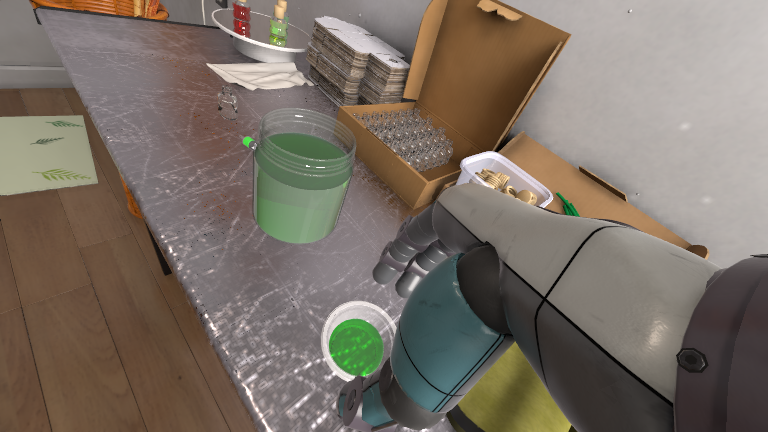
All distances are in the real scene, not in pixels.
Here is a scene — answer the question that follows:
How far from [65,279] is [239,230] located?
39.71 inches

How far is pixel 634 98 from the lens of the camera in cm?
36.6

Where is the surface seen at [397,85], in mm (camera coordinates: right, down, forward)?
(25, -244, 521)

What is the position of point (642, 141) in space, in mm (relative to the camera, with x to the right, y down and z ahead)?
(347, -100, 374)

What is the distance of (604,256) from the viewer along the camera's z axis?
0.066 m

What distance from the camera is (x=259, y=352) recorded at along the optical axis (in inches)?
8.55

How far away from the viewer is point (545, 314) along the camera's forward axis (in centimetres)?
6.9

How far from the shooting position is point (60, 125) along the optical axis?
123.0 cm

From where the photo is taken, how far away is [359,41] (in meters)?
0.527

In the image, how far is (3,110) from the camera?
119.4 centimetres

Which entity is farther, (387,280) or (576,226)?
(387,280)

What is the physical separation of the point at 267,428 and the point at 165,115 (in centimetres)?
39.6

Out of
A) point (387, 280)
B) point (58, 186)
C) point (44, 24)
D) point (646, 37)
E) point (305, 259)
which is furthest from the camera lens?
point (58, 186)

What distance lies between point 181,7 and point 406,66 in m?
1.404

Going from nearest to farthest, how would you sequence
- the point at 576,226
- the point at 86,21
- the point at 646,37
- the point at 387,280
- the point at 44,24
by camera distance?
the point at 576,226
the point at 387,280
the point at 646,37
the point at 44,24
the point at 86,21

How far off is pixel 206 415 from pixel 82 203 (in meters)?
0.906

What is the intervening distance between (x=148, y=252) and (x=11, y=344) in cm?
35.7

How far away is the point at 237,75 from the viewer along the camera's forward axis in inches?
20.08

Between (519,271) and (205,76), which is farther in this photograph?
(205,76)

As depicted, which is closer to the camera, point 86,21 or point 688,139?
point 688,139

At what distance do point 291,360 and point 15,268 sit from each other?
118.6cm

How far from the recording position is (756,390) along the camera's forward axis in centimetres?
3.8

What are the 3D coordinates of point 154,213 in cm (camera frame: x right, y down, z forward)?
(-22.2, -0.2, 26.9)
